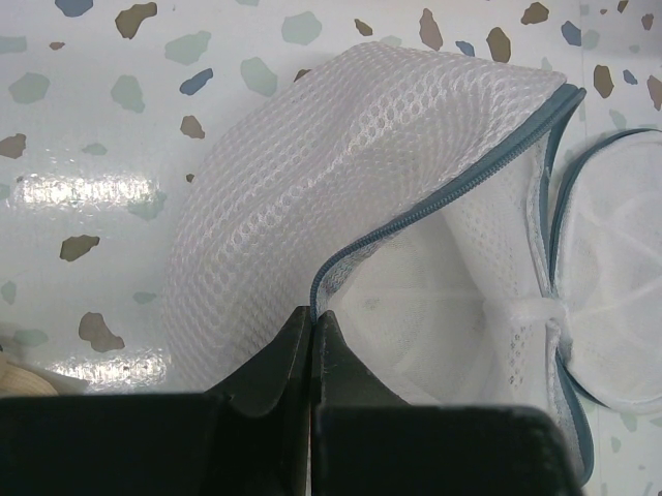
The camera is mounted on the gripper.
the spot at pixel (515, 304) camera depth	16 cm
more distant of the spot at pixel (493, 153) / the spot at pixel (456, 285)	The spot at pixel (456, 285)
more distant: the spot at pixel (461, 435) or the spot at pixel (572, 257)	The spot at pixel (572, 257)
